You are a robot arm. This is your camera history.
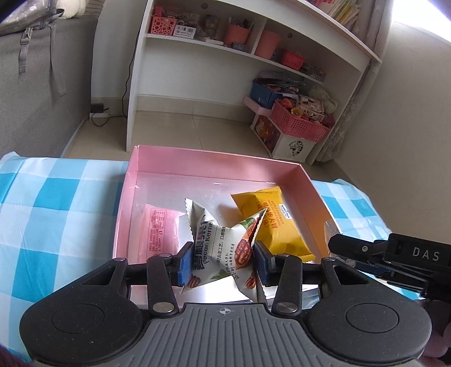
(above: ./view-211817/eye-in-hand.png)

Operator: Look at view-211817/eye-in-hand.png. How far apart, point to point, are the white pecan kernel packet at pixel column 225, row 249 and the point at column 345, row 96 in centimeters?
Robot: 109.9
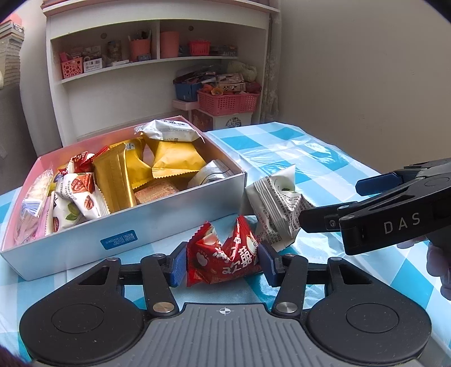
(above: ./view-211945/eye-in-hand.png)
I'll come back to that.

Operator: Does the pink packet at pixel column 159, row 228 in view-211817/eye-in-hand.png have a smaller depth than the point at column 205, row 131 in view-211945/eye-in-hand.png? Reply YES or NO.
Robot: YES
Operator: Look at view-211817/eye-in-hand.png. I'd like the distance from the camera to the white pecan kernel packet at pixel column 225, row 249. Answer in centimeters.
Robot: 12.5
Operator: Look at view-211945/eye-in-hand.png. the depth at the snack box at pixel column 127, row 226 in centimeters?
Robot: 15.6
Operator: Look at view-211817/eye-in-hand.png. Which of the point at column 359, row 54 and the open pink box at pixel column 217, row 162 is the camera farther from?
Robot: point at column 359, row 54
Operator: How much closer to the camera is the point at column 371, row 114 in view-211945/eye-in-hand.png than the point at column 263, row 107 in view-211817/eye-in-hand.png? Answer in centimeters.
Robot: 36.6
